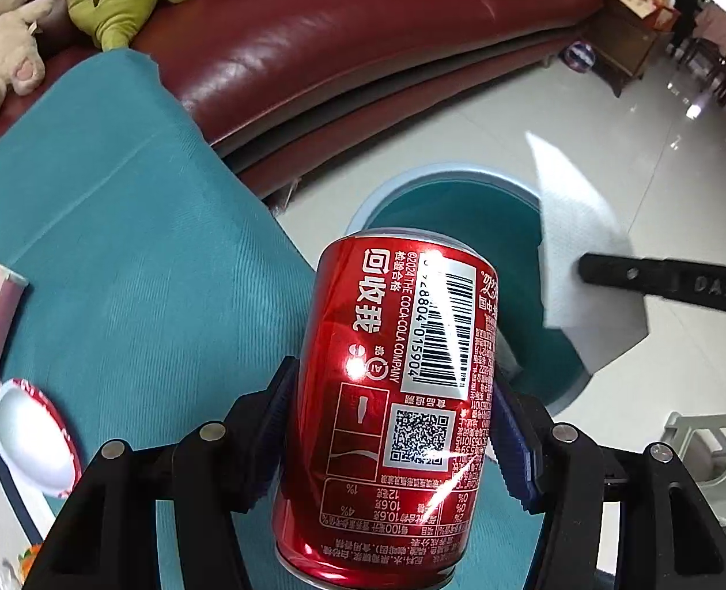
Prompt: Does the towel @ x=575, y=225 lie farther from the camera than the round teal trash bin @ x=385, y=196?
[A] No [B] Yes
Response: [A]

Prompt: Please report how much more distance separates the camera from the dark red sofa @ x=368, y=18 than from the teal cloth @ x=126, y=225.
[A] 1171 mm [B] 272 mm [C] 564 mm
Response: [B]

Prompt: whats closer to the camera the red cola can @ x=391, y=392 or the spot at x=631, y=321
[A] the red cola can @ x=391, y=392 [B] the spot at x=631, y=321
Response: [A]

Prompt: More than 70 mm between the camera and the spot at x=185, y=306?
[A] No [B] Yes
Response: [B]

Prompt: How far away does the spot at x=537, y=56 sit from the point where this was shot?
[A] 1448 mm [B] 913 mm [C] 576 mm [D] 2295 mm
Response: [B]

